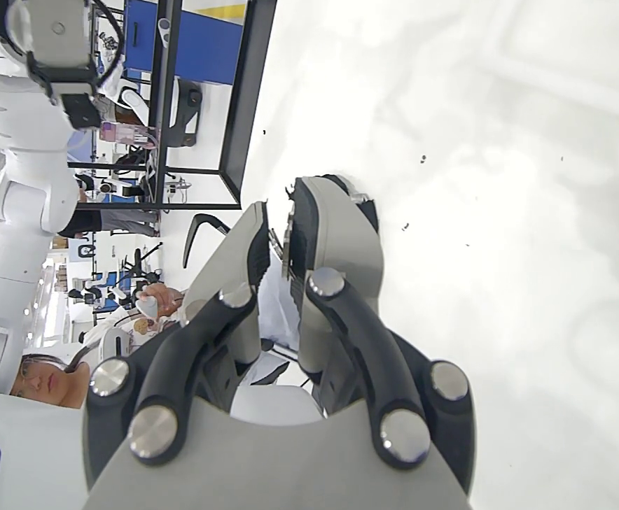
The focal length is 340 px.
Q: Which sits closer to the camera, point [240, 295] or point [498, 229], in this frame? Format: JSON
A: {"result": "point [240, 295]"}
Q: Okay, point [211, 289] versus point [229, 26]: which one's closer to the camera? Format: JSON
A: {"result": "point [211, 289]"}
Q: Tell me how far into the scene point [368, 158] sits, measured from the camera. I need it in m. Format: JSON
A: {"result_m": 0.451}
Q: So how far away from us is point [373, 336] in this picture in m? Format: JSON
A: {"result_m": 0.078}
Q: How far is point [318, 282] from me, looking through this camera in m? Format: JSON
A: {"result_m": 0.088}
